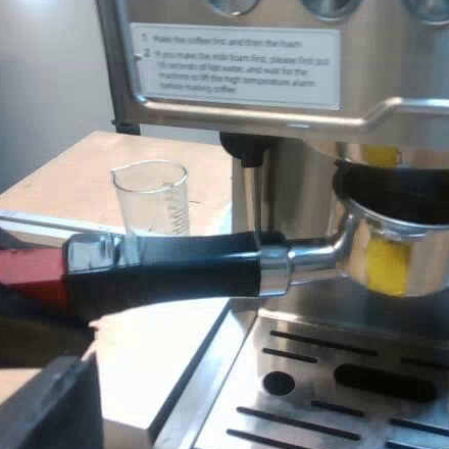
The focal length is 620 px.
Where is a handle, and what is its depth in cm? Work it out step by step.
Position in the image: (116, 273)
Edge pixels: (65, 276), (260, 274)
Span in the image = √((260 - 65)² + (276 - 274)²) = 195 px
True span ≈ 7.2 cm
Depth = focal length × true span / span in the image = 620 × 7.2 / 195 = 22.9 cm
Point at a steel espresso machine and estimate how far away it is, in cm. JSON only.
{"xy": [398, 123], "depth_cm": 19.8}
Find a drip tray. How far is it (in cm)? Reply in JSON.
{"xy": [316, 401], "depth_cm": 33.5}
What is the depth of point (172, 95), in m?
0.22
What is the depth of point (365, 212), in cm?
23.2
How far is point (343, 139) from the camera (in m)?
0.21
